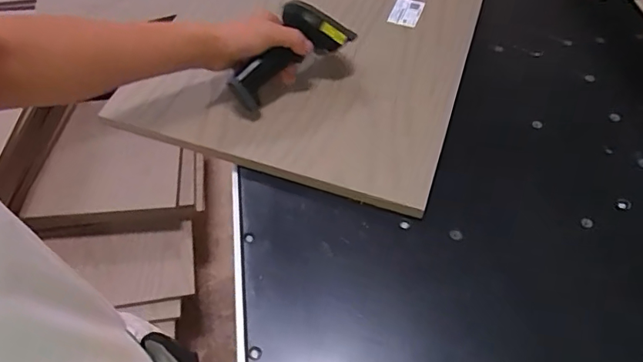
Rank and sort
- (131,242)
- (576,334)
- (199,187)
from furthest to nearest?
1. (199,187)
2. (131,242)
3. (576,334)

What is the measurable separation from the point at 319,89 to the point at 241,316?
0.304 metres

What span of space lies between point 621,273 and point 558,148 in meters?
0.160

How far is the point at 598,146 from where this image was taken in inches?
24.45

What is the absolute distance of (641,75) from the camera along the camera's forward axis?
0.679m

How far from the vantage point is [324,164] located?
597 millimetres

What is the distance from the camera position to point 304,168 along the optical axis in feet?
1.915

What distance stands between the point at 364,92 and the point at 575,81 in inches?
10.84

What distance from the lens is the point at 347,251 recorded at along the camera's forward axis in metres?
0.538

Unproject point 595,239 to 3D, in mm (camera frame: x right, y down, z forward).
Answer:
(282, 61, 554)

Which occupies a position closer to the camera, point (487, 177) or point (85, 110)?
point (487, 177)

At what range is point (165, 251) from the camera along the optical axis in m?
1.205

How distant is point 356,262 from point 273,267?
0.085 meters

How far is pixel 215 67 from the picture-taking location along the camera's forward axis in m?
0.601

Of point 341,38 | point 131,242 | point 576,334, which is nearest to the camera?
point 576,334

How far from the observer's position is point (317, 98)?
0.642 meters

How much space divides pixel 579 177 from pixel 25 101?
1.942 ft

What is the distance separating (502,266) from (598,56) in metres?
0.354

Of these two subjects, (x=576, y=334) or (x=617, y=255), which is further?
(x=617, y=255)

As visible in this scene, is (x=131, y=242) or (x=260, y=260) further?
(x=131, y=242)

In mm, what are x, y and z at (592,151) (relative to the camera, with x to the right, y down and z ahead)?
(310, -34, 617)

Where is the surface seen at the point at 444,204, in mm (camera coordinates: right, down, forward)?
(132, 26, 567)

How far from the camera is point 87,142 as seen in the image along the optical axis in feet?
4.688
